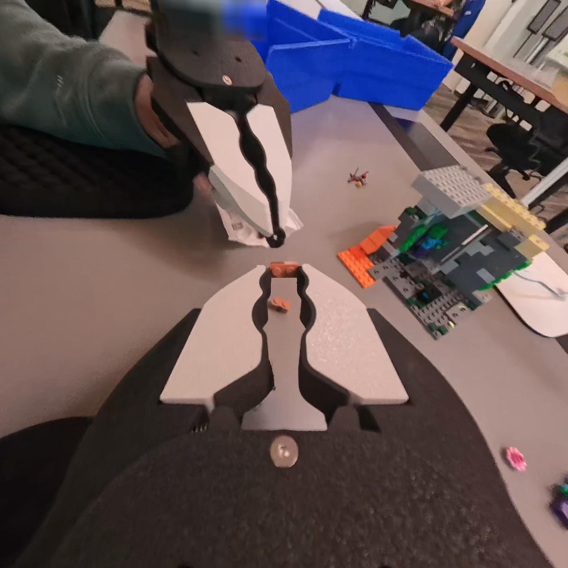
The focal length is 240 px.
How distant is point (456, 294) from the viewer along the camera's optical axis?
0.28m

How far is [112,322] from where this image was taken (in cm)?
17.6

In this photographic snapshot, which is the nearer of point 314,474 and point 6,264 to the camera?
point 314,474

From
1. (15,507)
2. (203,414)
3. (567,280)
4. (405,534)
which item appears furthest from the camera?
(567,280)

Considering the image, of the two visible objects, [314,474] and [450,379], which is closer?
[314,474]

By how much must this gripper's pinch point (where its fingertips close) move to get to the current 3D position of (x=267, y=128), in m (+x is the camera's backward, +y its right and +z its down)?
(-0.026, -0.012, -0.102)

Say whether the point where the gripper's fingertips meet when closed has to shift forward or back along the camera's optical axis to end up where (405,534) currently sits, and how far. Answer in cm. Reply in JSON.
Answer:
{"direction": "back", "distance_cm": 10.5}

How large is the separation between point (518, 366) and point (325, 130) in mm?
452

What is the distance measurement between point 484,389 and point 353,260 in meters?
0.17

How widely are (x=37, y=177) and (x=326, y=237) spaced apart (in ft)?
0.92

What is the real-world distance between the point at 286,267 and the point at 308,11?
3.662 ft

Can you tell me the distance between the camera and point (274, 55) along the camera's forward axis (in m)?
0.31

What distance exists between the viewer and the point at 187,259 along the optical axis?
0.727 feet

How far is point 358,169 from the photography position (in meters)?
0.39

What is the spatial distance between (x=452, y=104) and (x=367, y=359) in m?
5.26

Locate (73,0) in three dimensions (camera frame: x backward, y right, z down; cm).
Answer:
(-82.1, -72.5, -97.6)

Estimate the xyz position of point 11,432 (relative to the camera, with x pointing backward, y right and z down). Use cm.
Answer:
(-13.3, -15.2, 8.3)

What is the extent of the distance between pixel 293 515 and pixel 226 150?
0.17 metres

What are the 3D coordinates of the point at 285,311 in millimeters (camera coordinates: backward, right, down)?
(-215, 1, 25)

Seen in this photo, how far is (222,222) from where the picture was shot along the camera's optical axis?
23.8 centimetres

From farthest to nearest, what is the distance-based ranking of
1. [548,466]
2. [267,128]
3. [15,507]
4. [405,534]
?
[548,466]
[267,128]
[15,507]
[405,534]

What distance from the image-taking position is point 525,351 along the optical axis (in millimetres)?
260

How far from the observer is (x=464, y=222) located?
0.827 ft

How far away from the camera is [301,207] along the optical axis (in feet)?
0.99

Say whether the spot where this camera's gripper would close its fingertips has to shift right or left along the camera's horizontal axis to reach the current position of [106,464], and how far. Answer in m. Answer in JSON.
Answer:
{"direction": "left", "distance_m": 0.038}

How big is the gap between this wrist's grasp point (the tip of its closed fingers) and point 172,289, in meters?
0.11

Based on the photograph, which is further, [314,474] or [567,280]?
[567,280]
